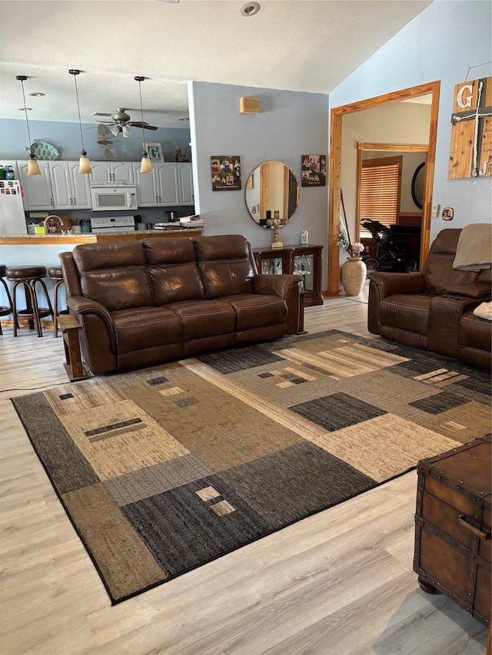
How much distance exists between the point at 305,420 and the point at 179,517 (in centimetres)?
115

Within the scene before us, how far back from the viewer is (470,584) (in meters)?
1.49

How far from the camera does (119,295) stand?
14.2 ft

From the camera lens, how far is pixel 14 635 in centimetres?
160

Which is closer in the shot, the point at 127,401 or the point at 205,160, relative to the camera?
the point at 127,401

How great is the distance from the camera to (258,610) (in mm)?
1673

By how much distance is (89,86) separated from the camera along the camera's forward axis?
5.88 metres

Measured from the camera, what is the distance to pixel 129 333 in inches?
153

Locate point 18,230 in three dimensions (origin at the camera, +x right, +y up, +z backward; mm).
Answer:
(-3346, 1422, -7199)

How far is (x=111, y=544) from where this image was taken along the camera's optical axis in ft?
6.61

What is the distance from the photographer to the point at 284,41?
5.00 meters

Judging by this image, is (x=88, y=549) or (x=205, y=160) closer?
(x=88, y=549)

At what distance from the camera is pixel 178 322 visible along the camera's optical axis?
4.10m

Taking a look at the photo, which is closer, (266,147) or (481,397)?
(481,397)

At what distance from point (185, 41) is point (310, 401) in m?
3.67

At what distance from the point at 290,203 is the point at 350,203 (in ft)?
3.86

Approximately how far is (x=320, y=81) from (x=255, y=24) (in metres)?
1.67

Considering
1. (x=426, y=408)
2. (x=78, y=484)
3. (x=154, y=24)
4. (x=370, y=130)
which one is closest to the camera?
(x=78, y=484)

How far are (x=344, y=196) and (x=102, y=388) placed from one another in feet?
15.4

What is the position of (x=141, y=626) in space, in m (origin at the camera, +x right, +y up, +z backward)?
(-0.34, -0.99, -1.62)

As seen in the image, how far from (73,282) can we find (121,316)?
0.61 metres

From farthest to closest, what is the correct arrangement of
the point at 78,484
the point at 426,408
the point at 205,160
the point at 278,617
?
1. the point at 205,160
2. the point at 426,408
3. the point at 78,484
4. the point at 278,617

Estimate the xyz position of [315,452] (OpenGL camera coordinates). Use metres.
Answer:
(0.38, -0.68, -2.67)
